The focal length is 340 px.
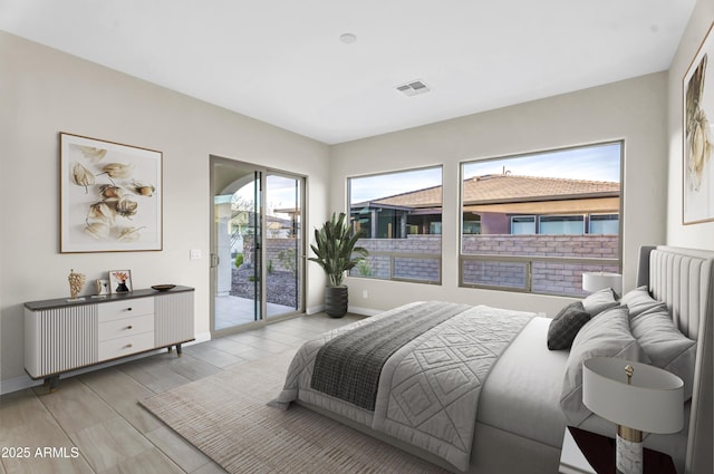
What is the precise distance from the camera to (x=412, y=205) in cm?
529

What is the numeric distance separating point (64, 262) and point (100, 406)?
1.34m

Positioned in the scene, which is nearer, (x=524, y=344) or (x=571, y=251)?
(x=524, y=344)

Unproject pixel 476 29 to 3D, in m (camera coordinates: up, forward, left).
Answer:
(1.61, 2.67, -0.93)

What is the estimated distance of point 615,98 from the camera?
358cm

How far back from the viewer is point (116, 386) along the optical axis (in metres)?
2.89

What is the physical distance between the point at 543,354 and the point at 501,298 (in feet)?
7.15

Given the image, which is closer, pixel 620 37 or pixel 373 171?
pixel 620 37

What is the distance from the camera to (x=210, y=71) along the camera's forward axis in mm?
3371

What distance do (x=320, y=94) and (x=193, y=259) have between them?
242 centimetres

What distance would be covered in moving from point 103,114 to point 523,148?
4.52 m

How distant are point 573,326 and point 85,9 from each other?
13.3 feet

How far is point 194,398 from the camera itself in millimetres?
2668

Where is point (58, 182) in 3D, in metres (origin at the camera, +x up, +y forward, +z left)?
(0.48, 3.01, 2.61)

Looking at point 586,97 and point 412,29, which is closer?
point 412,29

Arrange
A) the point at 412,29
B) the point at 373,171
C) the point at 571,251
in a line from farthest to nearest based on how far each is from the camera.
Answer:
the point at 373,171, the point at 571,251, the point at 412,29

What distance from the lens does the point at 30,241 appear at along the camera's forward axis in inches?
113

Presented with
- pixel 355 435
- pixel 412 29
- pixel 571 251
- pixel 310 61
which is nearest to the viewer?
pixel 355 435

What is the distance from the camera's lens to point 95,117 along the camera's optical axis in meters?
3.23

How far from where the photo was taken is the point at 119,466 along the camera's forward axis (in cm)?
190

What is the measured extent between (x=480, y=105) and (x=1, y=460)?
5074 mm

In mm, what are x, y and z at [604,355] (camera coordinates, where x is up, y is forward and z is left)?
(-537, 1562, -1123)

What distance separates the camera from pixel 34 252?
2.88 metres
